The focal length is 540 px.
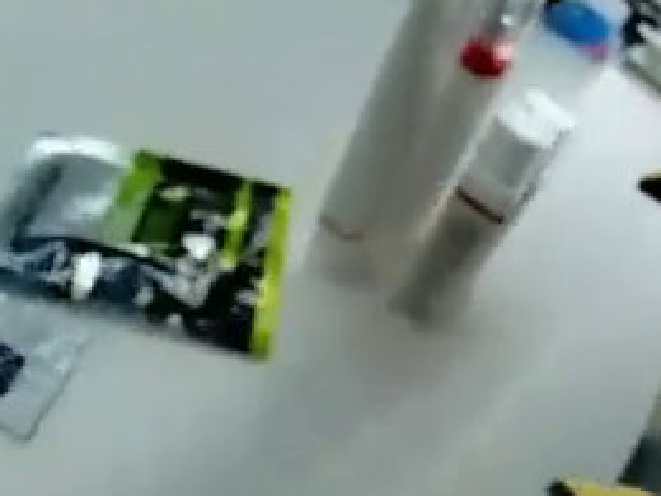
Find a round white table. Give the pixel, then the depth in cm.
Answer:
(219, 476), 19.7 cm

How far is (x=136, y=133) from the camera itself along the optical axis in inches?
12.47

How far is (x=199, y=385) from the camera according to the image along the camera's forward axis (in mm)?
221

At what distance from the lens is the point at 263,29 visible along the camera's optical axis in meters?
0.471

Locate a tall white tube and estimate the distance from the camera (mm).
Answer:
(402, 108), 210 mm

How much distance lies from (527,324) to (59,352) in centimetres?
25.8

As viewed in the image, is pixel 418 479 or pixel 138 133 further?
pixel 138 133

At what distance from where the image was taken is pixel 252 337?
24.5 cm

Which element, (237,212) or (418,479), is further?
(237,212)

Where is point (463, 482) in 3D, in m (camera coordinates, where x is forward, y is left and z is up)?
(0.229, -0.065, -0.106)

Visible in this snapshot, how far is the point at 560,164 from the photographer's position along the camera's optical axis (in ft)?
1.563

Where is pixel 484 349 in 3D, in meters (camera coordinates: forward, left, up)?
(0.288, -0.086, -0.055)

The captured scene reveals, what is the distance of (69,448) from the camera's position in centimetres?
18.2

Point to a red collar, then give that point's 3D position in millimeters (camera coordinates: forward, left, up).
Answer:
(484,57), at (237, -75, 89)

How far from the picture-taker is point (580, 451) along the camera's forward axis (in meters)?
0.260

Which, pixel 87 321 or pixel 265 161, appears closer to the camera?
pixel 87 321

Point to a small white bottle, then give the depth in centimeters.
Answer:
(479, 202), 22.8 centimeters

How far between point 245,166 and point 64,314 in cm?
14.8

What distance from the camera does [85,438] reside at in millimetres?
187

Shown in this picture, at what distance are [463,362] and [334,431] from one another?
0.287 ft

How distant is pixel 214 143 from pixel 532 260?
227 millimetres
